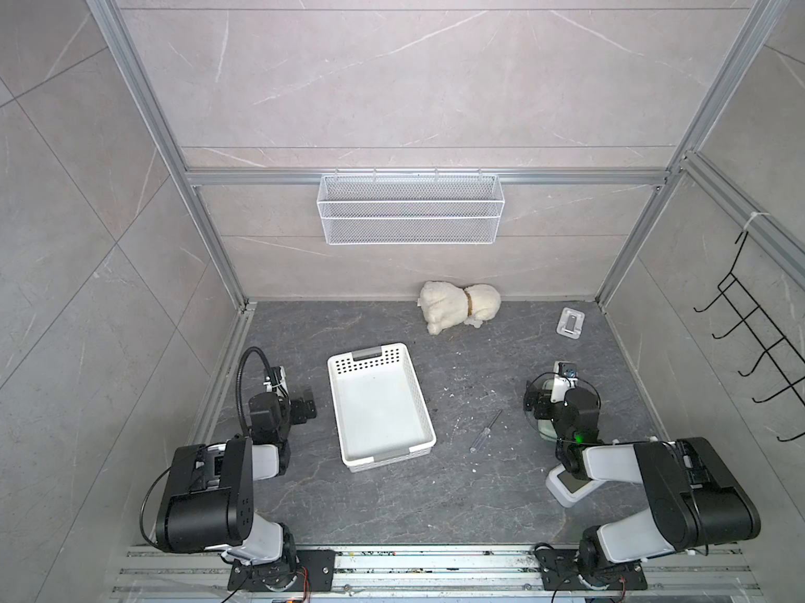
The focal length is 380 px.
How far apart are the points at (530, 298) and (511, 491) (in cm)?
65.4
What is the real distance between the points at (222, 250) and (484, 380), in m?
0.84
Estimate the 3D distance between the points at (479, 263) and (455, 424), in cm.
50.2
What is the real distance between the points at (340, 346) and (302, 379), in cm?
14.5
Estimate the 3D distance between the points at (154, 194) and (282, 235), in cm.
31.5
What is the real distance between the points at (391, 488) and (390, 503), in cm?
3.2
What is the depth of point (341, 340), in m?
1.13
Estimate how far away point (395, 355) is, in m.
1.03
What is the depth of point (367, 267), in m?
1.18
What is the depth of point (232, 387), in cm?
103.4
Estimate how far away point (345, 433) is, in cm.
93.8
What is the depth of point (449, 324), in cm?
114.9
